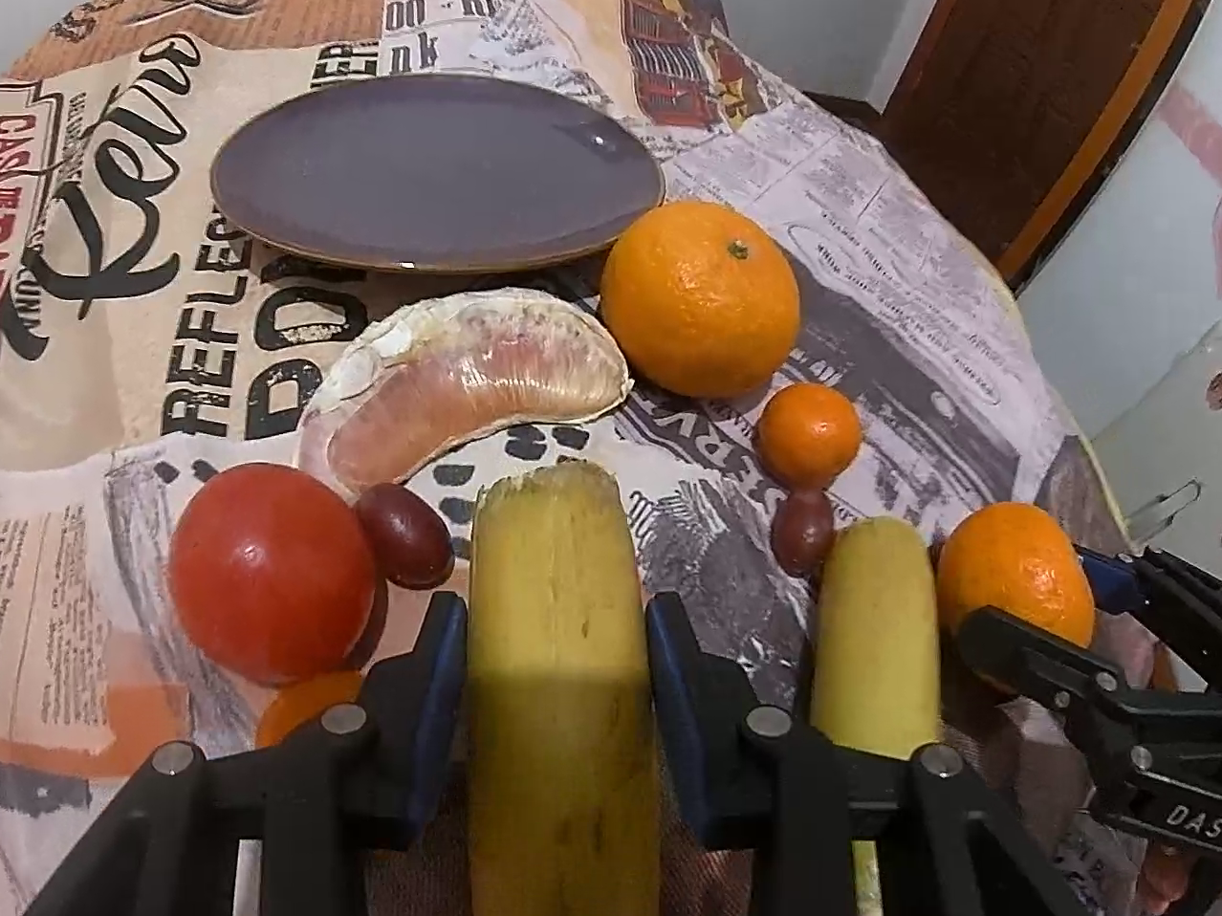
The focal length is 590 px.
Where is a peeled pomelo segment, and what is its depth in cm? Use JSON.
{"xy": [449, 371], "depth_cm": 16.3}
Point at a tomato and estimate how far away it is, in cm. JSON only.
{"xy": [273, 575], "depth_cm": 10.5}
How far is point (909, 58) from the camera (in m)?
1.44
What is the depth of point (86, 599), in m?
0.12
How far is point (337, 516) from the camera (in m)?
0.12
